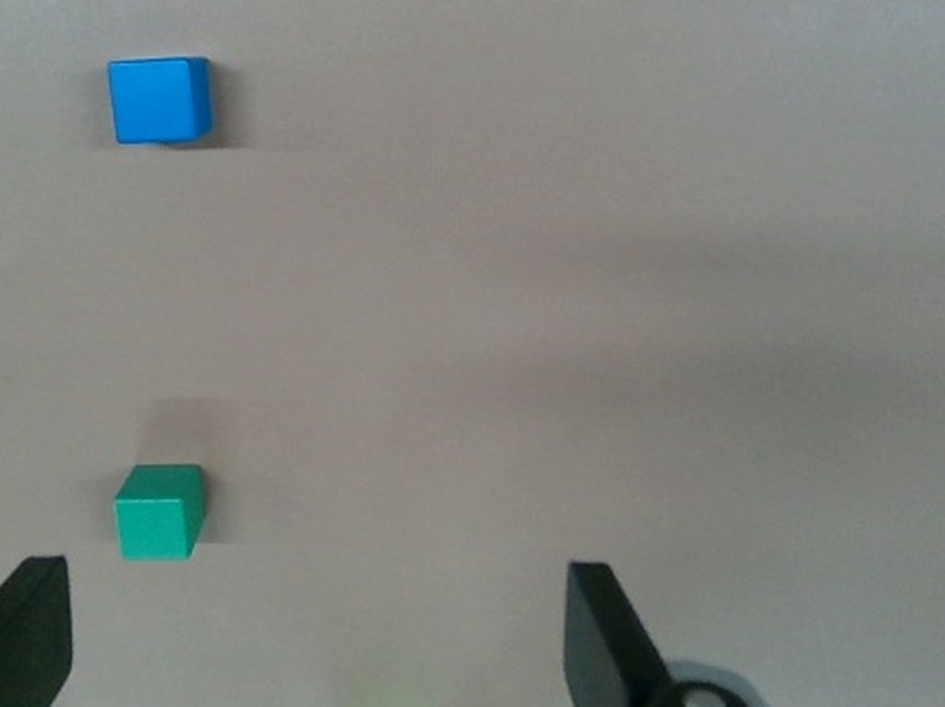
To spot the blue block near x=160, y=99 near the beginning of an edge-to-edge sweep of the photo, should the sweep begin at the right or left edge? left
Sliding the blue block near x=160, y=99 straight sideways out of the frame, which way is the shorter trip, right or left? left
